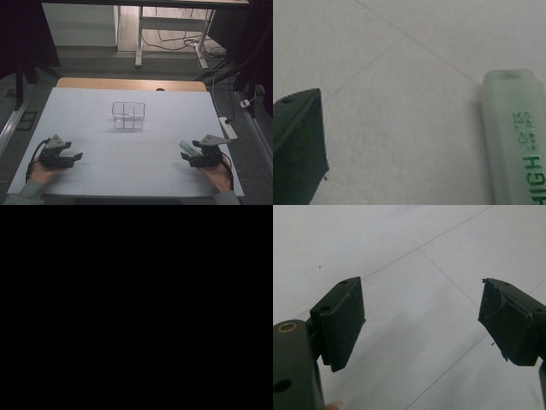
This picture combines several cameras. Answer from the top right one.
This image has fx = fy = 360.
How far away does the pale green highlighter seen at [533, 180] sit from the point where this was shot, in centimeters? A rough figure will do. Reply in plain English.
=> About 12 cm.
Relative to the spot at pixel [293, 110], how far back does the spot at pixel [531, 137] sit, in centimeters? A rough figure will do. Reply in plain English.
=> About 5 cm further away.
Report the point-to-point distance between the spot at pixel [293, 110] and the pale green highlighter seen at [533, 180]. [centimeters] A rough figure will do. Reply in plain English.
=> I get 8 cm.
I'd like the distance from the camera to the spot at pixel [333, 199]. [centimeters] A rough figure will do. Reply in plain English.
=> 14 cm from the camera.
